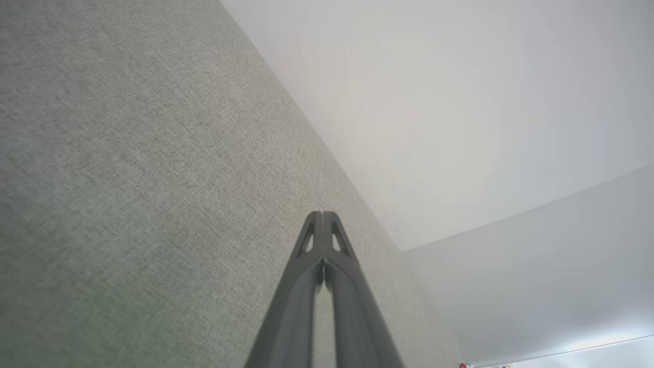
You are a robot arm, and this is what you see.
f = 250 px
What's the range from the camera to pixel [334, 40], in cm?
The distance from the camera to pixel [334, 40] is 56.2 cm.

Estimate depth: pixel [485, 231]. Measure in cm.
Looking through the camera, pixel [485, 231] is about 75.4 cm away.

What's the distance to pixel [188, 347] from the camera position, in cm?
Relative to the camera, pixel [188, 347] sits at a depth of 13.2 cm.

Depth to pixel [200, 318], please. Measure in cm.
The photo places pixel [200, 318] at a depth of 14.2 cm.

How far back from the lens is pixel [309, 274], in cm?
Pixel [309, 274] is at a depth of 7.4 cm.

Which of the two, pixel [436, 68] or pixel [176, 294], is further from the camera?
Between pixel [436, 68] and pixel [176, 294], the greater distance from the camera belongs to pixel [436, 68].

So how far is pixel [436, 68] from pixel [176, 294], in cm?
The direct distance between pixel [436, 68] and pixel [176, 294] works out to 60.7 cm.

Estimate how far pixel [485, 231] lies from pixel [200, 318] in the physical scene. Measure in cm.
As the crow flies, pixel [200, 318] to pixel [485, 231] is 83.2 cm.

